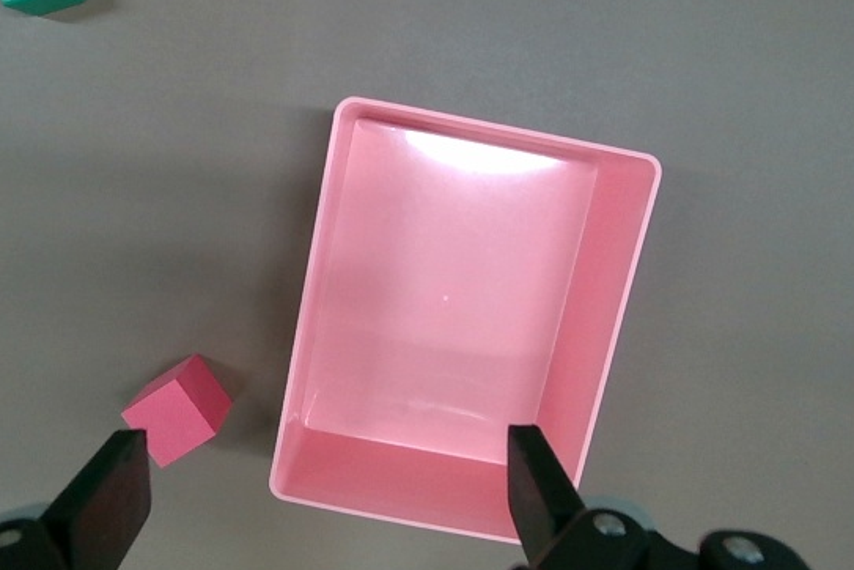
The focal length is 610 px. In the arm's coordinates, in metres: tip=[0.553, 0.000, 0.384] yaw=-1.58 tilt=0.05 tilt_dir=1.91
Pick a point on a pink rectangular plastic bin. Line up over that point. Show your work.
Pink rectangular plastic bin: pixel (478, 244)
Spot straight below the gripper: (371, 225)
Gap right in the picture: about 0.096 m
Gap up in the picture: about -0.018 m
Picture right, in the arm's axes = (cos(yaw), sin(yaw)) = (cos(-1.58), sin(-1.58)) = (-0.009, -1.000)
Picture up, in the arm's axes = (-sin(yaw), cos(yaw)) = (1.000, -0.009)
Move = gap right * picture right + gap up * picture up = 0.096 * (-0.009, -1.000) + (-0.018) * (1.000, -0.009) = (-0.019, -0.096) m
New position = tip + move = (0.553, 0.000) + (-0.019, -0.096) = (0.534, -0.096) m
Length of the move = sqrt((-0.019)^2 + (-0.096)^2) = 0.098 m
Lined up already (within 0.02 m)? 0.098 >= 0.02, so no
